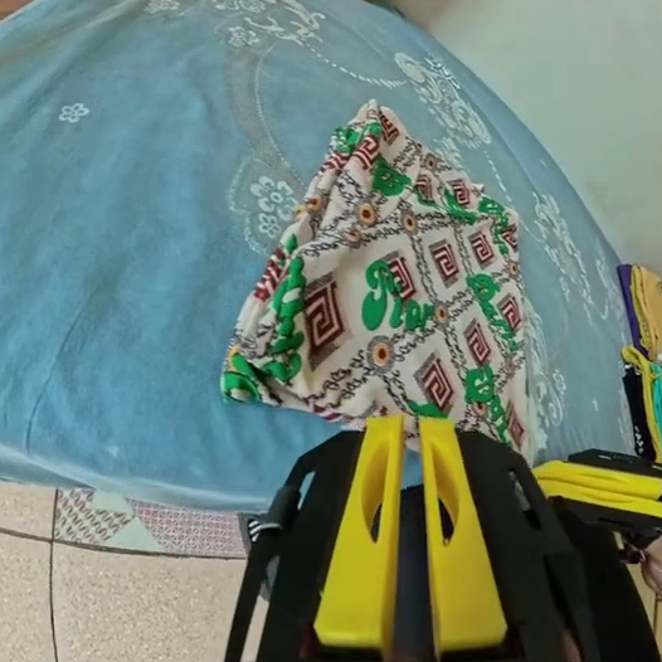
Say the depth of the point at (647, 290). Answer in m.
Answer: From the viewpoint of this photo, the point at (647, 290) is 1.161 metres away.
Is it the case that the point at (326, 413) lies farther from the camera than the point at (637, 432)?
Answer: no
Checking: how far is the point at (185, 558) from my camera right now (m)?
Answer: Looking through the camera, the point at (185, 558) is about 0.728 metres away.
